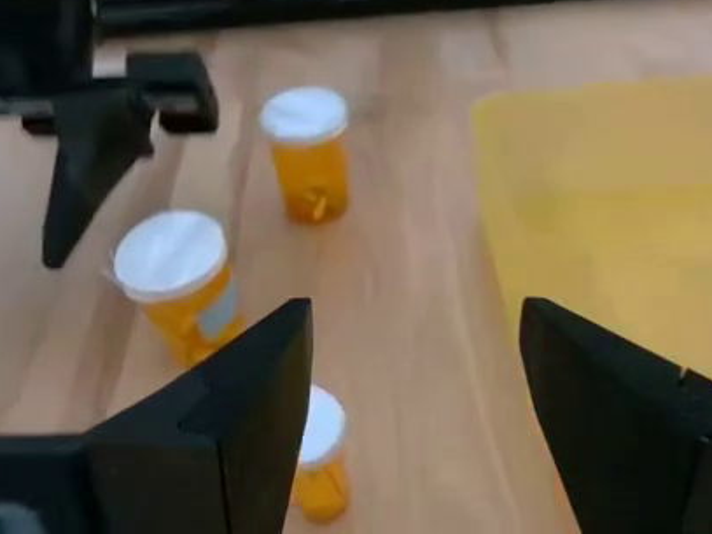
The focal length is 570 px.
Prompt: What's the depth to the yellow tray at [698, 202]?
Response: About 32.1 cm.

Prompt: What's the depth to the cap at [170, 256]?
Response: About 23.2 cm.

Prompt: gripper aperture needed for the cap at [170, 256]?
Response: About 4.5 cm.

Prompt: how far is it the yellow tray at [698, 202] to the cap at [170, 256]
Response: About 28.6 cm.

